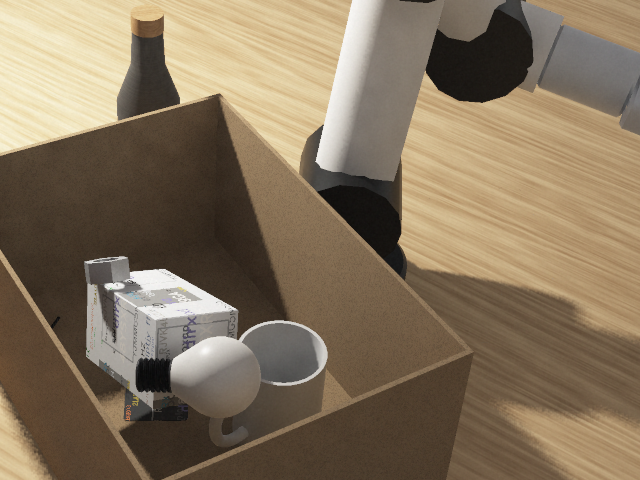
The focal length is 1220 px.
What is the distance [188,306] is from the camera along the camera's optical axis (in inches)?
36.62

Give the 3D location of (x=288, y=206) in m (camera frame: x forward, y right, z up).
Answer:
(1.058, -0.027, 0.029)

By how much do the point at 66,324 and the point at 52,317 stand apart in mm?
16

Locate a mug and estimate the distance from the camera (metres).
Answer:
(279, 363), 1.030 metres

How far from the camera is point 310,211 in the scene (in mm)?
1025

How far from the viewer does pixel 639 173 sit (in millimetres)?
1367

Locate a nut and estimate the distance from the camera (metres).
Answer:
(107, 270), 0.955 metres

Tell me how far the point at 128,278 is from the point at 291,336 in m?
0.144

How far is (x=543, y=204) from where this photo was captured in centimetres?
130.8

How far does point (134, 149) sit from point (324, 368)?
281 millimetres

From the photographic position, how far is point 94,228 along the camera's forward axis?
44.28 inches

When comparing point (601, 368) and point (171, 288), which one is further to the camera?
point (601, 368)

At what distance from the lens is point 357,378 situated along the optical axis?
3.422ft

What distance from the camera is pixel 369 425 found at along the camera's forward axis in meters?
0.861

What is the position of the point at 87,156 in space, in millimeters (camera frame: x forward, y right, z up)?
(1071, -205, 73)

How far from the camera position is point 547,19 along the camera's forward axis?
1.063 metres

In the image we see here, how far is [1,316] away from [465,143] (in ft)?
2.012

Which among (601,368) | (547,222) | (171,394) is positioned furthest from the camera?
(547,222)

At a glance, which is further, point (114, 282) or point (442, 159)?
point (442, 159)
